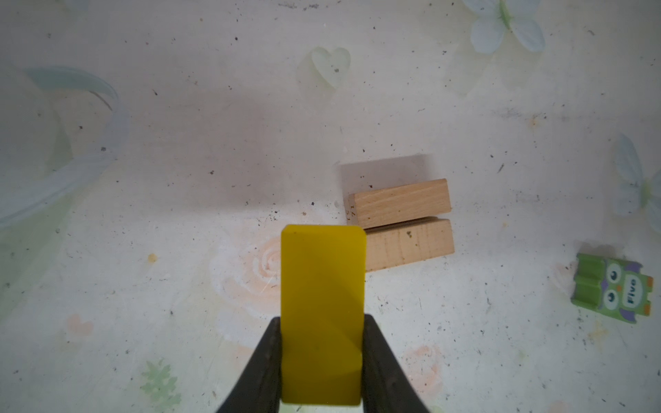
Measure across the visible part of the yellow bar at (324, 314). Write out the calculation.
Actual span ≈ 2.9 cm
Edge pixels: (281, 314), (363, 315)
Span in the image = √((363 - 281)² + (315 - 314)²) = 82 px
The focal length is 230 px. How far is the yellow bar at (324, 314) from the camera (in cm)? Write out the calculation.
Distance = focal length × actual span / span in the image = 230 × 2.9 / 82 = 8.1 cm
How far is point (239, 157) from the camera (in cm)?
17.8
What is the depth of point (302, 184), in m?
0.186
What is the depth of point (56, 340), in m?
0.153
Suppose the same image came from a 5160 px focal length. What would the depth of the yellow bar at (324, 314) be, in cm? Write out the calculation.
Distance = focal length × actual span / span in the image = 5160 × 2.9 / 82 = 182.5 cm
